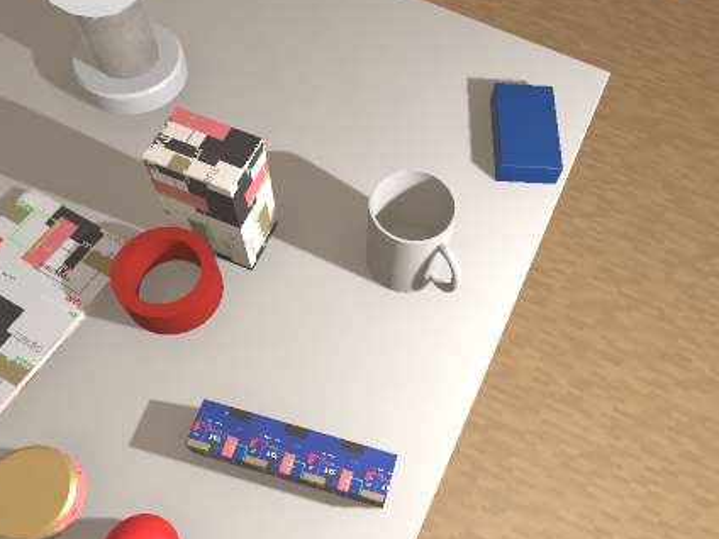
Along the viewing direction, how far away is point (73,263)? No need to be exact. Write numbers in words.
Seventy-four centimetres
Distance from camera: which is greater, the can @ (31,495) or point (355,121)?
Point (355,121)
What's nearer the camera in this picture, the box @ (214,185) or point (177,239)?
The box @ (214,185)
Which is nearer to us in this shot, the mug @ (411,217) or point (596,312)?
The mug @ (411,217)
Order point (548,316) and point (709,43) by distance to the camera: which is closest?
Point (548,316)
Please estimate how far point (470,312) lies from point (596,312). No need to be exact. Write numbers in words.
Ninety-eight centimetres
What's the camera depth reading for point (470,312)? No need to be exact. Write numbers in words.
Seventy-three centimetres
